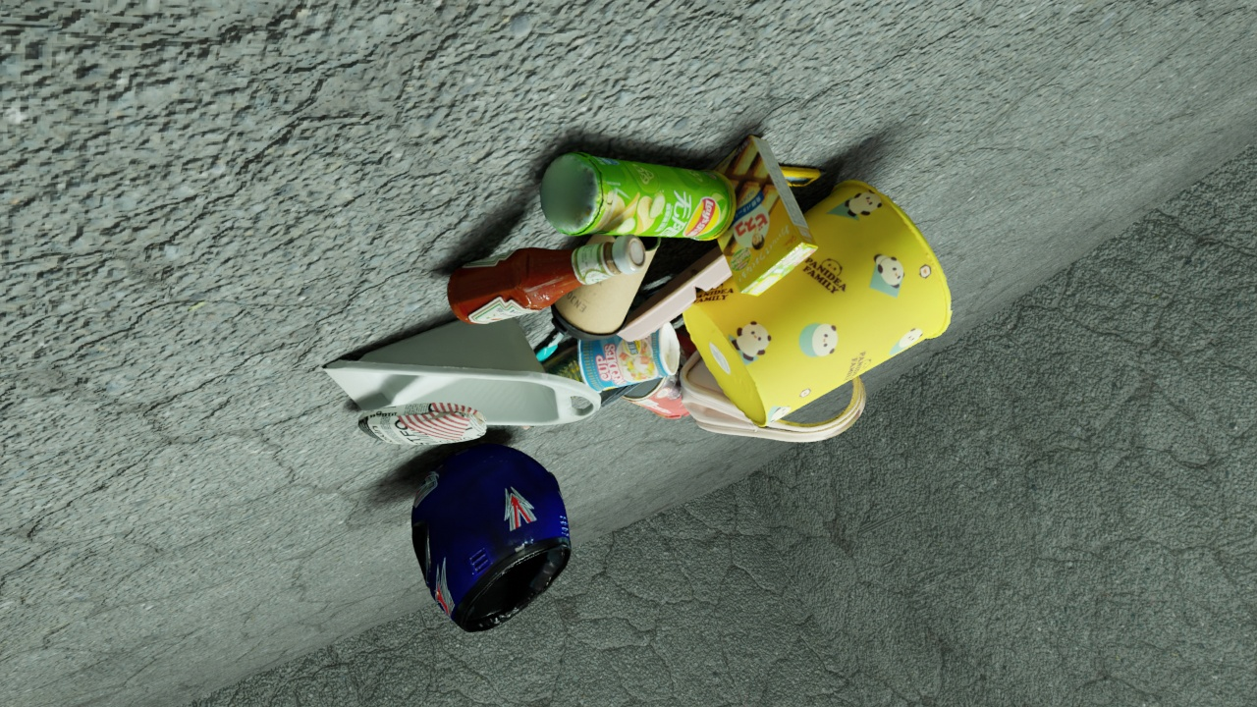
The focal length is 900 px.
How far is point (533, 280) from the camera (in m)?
0.797
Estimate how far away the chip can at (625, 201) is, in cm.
84.3
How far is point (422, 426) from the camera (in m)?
1.023
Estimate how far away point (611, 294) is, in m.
0.912
